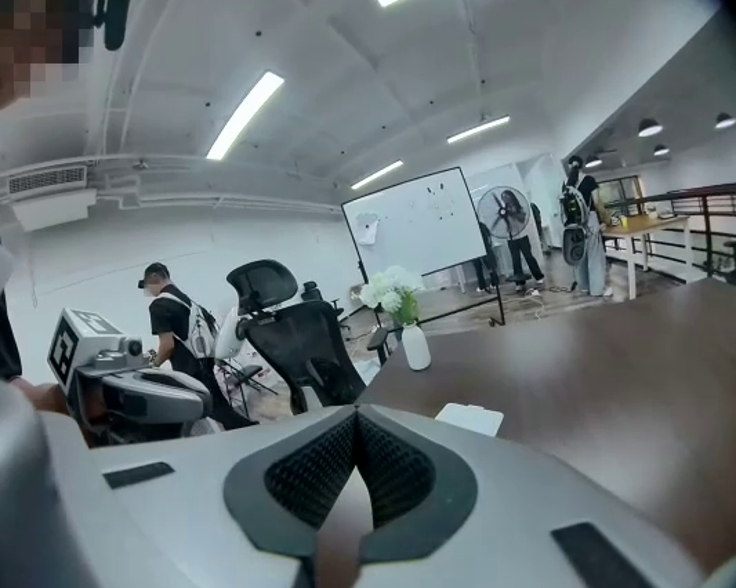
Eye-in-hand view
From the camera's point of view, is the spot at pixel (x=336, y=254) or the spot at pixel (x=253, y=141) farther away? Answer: The spot at pixel (x=336, y=254).
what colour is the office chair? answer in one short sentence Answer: the office chair is black.
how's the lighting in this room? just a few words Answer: bright, with ceiling lights on
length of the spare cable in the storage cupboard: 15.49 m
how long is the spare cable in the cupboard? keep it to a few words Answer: 15.49 m
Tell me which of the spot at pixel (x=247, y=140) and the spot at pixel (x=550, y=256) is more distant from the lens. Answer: The spot at pixel (x=550, y=256).
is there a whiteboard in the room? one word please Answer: yes
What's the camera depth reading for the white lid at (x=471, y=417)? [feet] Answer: Roughly 0.9 ft.
